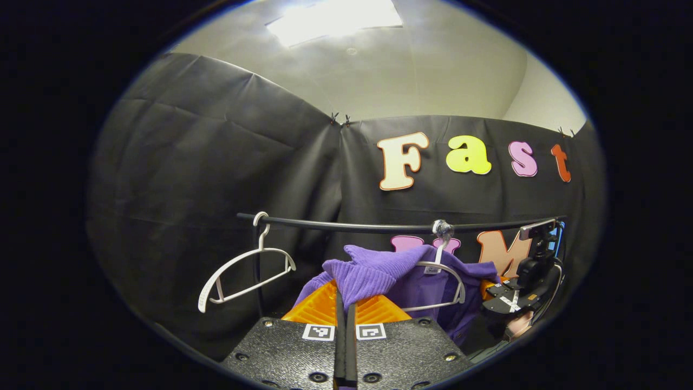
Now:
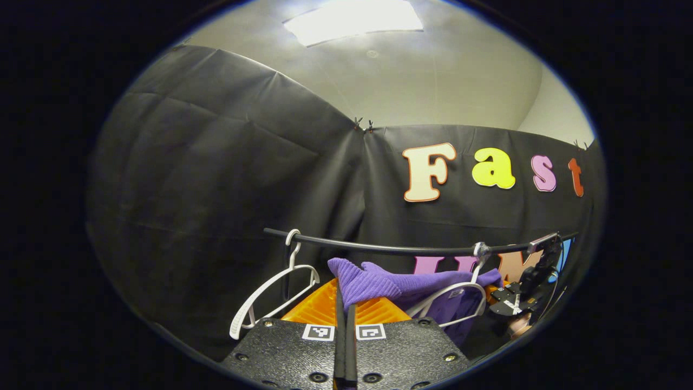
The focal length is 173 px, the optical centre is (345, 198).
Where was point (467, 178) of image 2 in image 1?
[441, 165]
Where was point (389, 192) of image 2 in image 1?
[365, 182]
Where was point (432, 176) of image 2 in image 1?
[405, 165]
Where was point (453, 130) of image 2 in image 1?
[427, 120]
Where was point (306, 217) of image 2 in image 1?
[283, 207]
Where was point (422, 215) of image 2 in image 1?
[398, 203]
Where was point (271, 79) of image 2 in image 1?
[248, 81]
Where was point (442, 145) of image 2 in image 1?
[414, 135]
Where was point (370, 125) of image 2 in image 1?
[347, 120]
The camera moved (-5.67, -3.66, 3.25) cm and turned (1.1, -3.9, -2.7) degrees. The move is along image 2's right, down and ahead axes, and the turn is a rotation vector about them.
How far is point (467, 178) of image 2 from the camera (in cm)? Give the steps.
Match in image 1: (441, 165)
Lens distortion: too large to triangulate
Depth by eye: about 67.5 cm
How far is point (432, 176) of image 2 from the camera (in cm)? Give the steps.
Match in image 1: (405, 165)
Lens distortion: too large to triangulate
Depth by eye: about 77.4 cm
